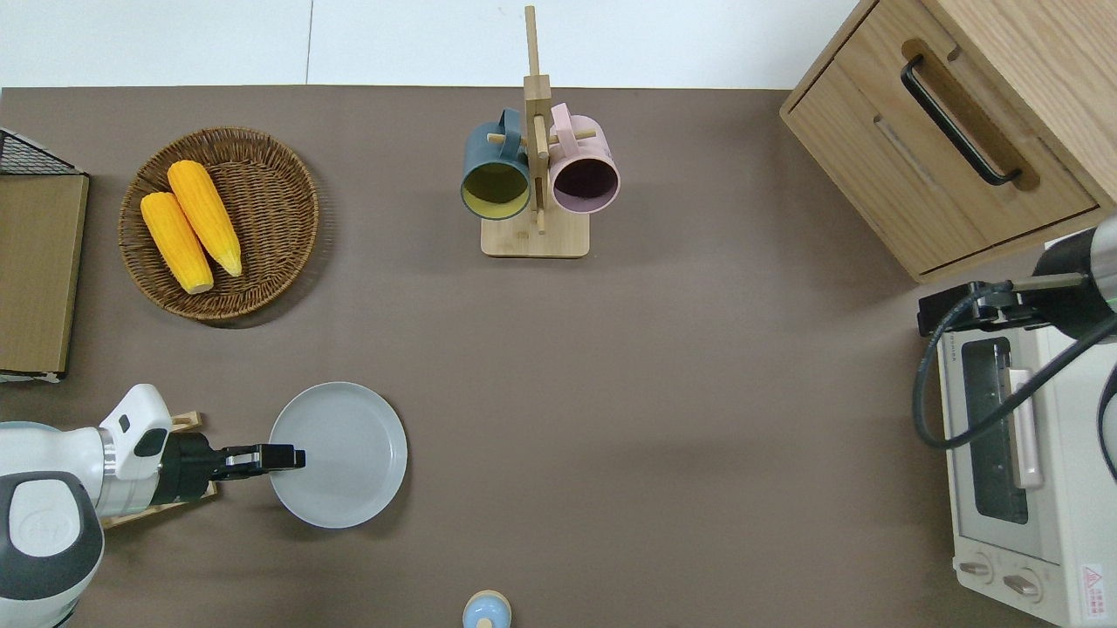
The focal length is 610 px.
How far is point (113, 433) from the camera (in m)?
0.584
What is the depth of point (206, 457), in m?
0.641
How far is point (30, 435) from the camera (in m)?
0.539
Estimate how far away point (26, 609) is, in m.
0.461
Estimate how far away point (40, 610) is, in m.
0.470
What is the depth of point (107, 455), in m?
0.567
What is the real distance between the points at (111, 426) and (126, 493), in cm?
6.8
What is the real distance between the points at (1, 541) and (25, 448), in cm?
9.7
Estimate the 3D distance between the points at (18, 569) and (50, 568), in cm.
1.9
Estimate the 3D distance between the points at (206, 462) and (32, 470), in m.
0.146
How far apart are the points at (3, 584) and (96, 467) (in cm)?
12.3
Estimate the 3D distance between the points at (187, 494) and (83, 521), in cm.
13.1
